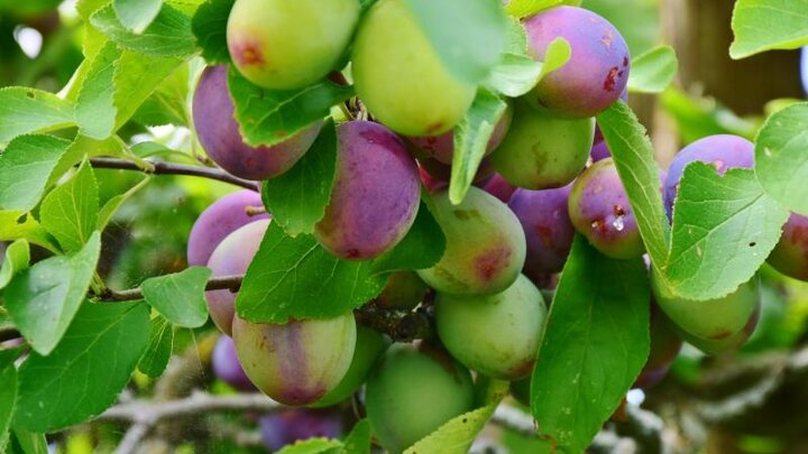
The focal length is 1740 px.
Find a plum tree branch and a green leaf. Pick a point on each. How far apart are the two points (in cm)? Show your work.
Plum tree branch: pixel (173, 169), depth ≈ 63.9 cm
Green leaf: pixel (637, 176), depth ≈ 56.5 cm
Offset across the image ≈ 16.1 cm
Depth offset = 63.9 - 56.5 = 7.4 cm
Total distance = √(offset across the image² + depth offset²) = √(16.1² + 7.4²) = 17.7 cm
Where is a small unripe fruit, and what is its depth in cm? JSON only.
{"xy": [296, 357], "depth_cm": 55.8}
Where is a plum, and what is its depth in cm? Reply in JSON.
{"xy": [369, 193], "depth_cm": 51.2}
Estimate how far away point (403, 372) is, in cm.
62.5
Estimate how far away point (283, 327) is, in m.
0.558
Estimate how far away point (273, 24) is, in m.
0.468
